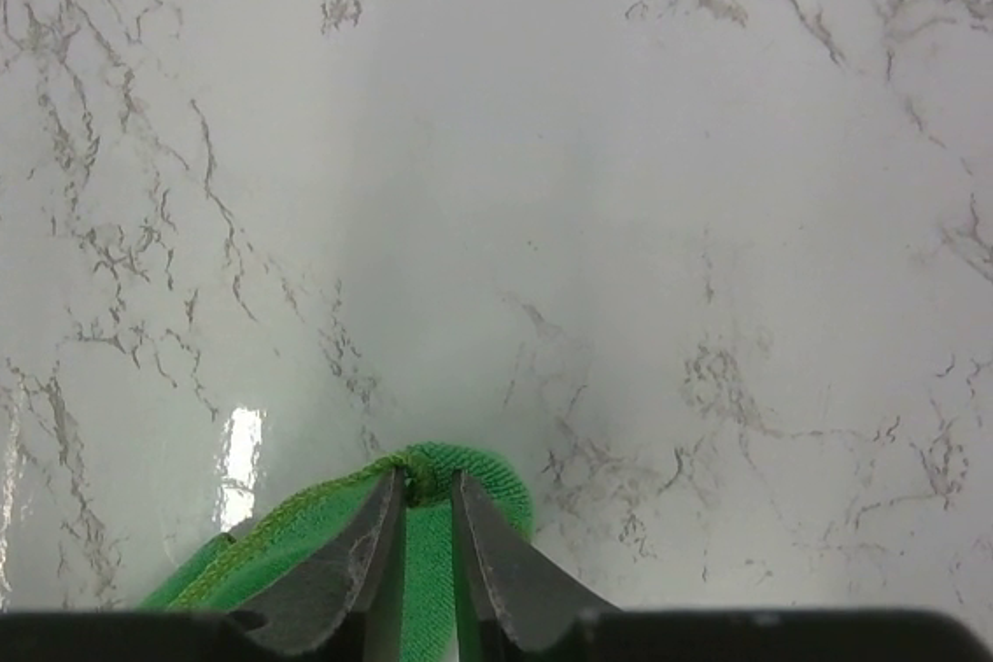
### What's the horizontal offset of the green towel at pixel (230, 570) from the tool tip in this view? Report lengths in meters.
For the fingers to line up with the green towel, the hand should shift 0.058 metres to the left.

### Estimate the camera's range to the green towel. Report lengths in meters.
From the lens, the green towel is about 0.200 metres away.

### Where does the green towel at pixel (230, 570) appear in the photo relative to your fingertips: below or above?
The green towel at pixel (230, 570) appears below the fingertips in the photo.

